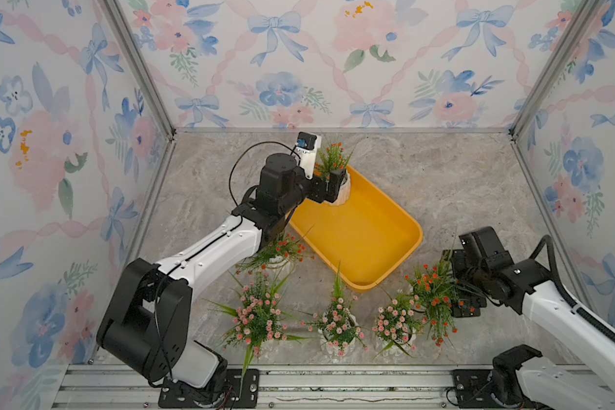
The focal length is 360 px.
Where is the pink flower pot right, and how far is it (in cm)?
(396, 326), 70.0 cm
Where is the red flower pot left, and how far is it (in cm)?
(276, 261), 87.5 cm
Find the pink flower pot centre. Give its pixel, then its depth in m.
(338, 330), 0.687 m
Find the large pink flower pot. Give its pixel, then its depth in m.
(259, 319), 0.693 m
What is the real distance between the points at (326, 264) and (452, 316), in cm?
29.5
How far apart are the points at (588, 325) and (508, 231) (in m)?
0.52
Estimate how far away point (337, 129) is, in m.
1.27
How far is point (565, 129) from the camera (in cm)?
103.0
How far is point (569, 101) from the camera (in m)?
1.02
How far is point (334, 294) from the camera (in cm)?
75.0
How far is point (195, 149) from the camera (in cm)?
118.4
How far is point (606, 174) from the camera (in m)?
0.88
